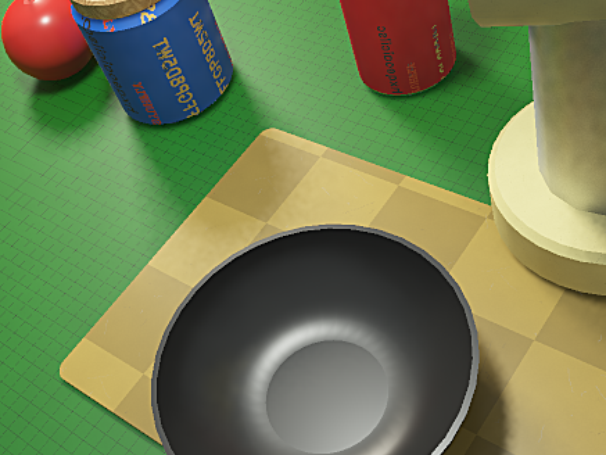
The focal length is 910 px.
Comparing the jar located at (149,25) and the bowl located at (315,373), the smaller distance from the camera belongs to the bowl.
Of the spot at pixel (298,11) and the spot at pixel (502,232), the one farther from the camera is the spot at pixel (298,11).
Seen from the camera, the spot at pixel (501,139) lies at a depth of 19.8 inches.
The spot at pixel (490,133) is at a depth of 22.0 inches.
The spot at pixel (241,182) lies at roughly 22.9 inches from the camera.
